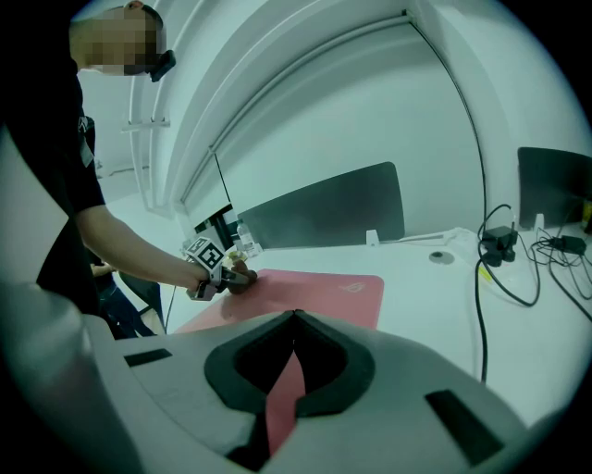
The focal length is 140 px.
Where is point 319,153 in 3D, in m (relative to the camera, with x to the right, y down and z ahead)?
(0.130, -0.467, 0.679)

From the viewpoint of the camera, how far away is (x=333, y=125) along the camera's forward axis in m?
0.58

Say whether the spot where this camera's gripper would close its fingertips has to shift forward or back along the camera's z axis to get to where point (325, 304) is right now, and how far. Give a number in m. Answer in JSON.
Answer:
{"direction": "forward", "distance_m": 0.171}

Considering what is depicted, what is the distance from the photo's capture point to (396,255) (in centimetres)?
34.2

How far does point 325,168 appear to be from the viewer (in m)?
0.70

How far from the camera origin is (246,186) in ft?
3.61

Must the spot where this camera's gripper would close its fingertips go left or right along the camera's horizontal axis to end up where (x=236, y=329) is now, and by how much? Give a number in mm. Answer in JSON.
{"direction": "left", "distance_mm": 30}

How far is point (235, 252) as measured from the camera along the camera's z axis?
0.73 metres

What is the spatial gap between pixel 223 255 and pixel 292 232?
33.3 centimetres

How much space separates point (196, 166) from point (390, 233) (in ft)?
6.77

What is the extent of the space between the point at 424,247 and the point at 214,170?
1769 mm

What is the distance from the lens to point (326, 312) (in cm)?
25.5

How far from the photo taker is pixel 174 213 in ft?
7.62

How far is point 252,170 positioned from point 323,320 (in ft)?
3.75

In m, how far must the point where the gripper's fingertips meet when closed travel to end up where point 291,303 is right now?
0.23

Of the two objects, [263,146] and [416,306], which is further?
[263,146]

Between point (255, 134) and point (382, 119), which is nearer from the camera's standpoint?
point (382, 119)

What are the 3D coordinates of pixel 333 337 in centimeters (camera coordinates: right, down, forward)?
(2.1, 5.4, 6.8)

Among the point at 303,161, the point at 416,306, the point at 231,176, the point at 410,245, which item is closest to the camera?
the point at 416,306

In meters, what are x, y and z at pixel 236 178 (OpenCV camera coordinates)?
(-0.525, -0.550, 1.137)

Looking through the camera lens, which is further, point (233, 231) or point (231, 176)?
point (233, 231)

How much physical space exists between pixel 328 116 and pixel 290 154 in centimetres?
30.4

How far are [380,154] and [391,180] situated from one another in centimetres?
30.9

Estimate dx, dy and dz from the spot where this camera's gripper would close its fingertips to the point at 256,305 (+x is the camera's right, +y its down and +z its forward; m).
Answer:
(-0.095, 0.119, 0.238)

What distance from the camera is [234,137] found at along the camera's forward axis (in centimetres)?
96.6

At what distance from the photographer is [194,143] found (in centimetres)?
103.1

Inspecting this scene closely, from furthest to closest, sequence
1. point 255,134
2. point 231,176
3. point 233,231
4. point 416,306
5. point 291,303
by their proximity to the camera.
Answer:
point 233,231
point 231,176
point 255,134
point 291,303
point 416,306
